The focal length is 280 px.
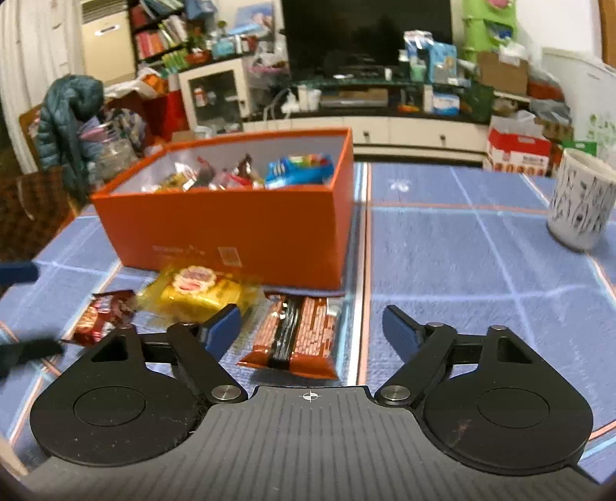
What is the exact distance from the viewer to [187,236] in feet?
0.822

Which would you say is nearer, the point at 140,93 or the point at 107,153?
the point at 107,153

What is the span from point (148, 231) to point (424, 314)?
10.75 inches

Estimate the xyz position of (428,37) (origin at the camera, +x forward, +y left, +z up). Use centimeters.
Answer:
(118.1, -62.8, 111.3)

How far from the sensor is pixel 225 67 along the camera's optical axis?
1.399 meters

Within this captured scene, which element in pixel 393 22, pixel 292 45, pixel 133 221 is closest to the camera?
pixel 133 221

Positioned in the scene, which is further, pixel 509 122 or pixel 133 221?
pixel 509 122

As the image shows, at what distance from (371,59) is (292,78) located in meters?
0.472

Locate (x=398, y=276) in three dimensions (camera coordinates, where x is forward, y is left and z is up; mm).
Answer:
(263, -81, -33)

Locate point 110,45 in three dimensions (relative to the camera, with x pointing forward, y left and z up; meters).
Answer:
(1.426, 1.599, 1.543)

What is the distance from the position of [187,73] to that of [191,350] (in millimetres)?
1907

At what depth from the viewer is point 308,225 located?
21.5 centimetres

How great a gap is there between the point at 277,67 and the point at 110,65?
144.4cm

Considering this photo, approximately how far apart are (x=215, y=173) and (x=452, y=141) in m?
1.352

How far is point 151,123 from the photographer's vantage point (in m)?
1.488

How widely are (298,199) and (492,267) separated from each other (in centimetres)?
20.9

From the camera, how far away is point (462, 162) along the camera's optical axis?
133.2cm

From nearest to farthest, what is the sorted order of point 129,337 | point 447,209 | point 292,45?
point 129,337, point 447,209, point 292,45

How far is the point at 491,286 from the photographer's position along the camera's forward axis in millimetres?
236

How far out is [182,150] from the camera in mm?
385

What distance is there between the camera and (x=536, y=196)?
361mm

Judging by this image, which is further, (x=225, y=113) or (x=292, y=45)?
(x=225, y=113)

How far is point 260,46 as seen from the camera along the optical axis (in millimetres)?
1517
